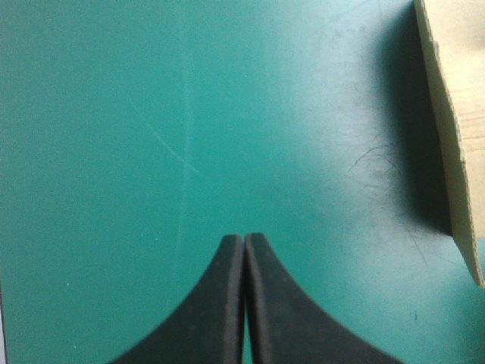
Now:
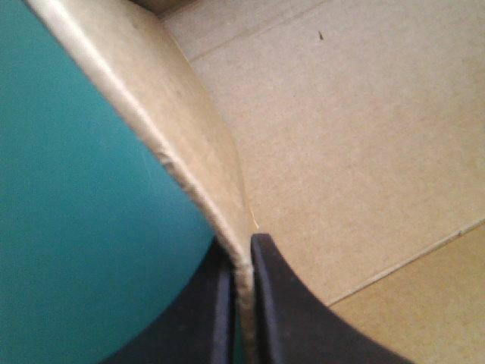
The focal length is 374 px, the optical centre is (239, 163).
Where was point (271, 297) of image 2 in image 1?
on the gripper
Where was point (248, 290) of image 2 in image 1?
moved
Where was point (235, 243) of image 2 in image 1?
moved
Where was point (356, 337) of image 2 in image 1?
on the gripper
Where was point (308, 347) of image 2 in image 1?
on the gripper
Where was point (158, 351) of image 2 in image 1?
on the gripper
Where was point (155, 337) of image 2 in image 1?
on the gripper
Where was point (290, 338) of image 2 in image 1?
on the gripper
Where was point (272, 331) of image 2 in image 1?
on the gripper
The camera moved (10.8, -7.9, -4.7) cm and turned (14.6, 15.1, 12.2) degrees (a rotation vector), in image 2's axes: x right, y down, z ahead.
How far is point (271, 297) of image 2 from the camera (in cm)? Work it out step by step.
Same point in image 1: it moves with the camera, so can't triangulate
Depth ≈ 8.0 cm
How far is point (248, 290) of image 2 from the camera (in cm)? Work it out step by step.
Same point in image 1: it moved, so can't triangulate
Depth ≈ 9.4 cm
